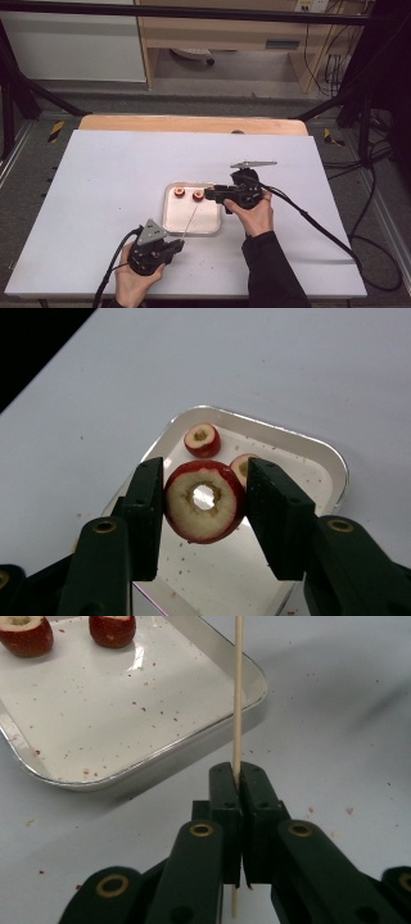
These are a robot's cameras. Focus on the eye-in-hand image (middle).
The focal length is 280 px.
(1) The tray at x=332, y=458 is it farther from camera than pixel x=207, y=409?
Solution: No.
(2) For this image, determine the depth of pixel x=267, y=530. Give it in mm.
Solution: 82 mm.
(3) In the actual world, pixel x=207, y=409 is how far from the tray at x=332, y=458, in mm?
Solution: 108 mm.
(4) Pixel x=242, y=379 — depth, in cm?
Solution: 27.4 cm.
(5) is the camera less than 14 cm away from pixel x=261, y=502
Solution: Yes.
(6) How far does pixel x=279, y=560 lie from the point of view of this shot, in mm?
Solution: 76 mm.
